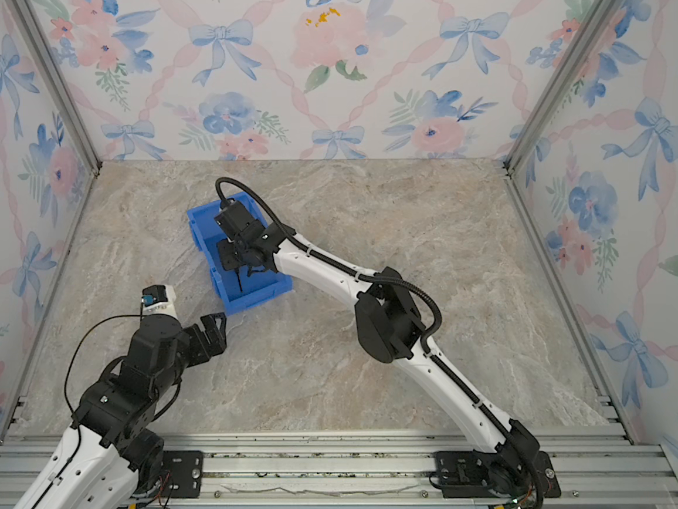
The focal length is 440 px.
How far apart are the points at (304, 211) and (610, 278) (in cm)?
67.3
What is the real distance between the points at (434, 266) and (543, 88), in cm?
51.4
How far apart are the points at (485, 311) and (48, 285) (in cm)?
100.1
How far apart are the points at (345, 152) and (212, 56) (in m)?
0.452
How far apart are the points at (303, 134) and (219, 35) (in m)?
0.346
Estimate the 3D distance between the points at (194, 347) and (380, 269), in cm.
49.3
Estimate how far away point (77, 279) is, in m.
0.999
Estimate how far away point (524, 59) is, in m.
1.016
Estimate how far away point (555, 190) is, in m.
1.077
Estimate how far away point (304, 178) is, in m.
1.192
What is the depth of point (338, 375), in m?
0.865
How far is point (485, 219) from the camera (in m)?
1.107
